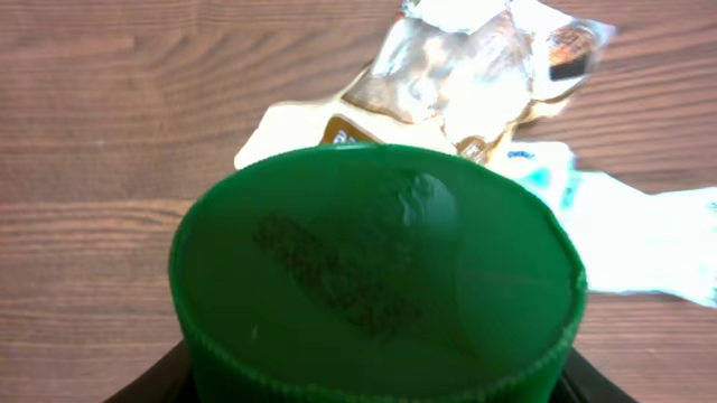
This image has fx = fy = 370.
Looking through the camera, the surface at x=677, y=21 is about 11 inches away.
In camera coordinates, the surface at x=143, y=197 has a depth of 10 inches.
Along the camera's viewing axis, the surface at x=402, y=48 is 9 inches out.
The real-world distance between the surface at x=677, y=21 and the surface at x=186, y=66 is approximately 14 inches.
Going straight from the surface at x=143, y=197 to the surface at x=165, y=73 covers 4 inches.
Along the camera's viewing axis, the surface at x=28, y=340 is 10 inches out.
